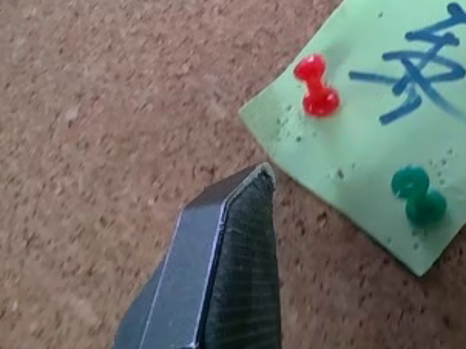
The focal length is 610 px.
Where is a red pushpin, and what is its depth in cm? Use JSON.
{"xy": [317, 87], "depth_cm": 13.2}
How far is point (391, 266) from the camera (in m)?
0.118
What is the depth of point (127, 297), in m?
0.123
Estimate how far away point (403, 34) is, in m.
0.139
